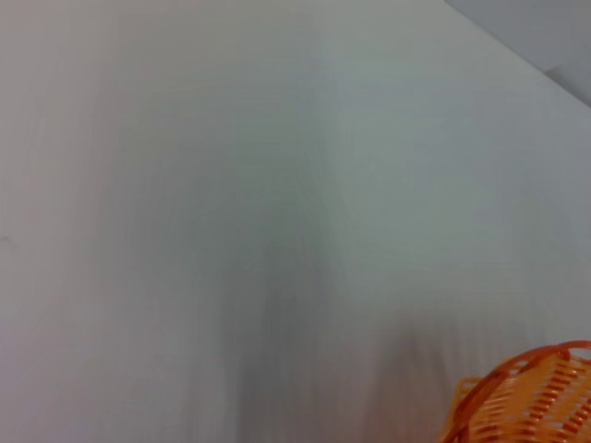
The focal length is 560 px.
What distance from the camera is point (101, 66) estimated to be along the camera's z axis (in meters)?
0.19

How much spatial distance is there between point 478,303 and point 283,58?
0.537 ft

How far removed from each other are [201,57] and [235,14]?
0.04 m

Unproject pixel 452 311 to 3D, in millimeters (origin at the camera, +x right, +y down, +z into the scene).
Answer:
(82, 44, 284)

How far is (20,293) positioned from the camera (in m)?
0.15

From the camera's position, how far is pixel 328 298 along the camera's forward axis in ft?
0.75

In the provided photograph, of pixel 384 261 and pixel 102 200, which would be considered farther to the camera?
pixel 384 261

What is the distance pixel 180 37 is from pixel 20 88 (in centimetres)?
7.1

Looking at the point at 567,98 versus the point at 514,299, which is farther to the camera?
the point at 567,98

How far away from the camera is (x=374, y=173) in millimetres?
278

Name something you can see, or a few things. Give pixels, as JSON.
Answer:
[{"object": "basket", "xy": [531, 398]}]

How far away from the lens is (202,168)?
20.7 centimetres

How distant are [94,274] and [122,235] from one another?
16mm

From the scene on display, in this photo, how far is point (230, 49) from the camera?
238mm

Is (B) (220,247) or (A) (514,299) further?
(A) (514,299)

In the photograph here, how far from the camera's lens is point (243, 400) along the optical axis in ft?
0.62

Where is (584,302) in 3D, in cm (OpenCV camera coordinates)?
(20.3, 5.4, 39.2)

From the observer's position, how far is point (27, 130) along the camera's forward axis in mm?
168
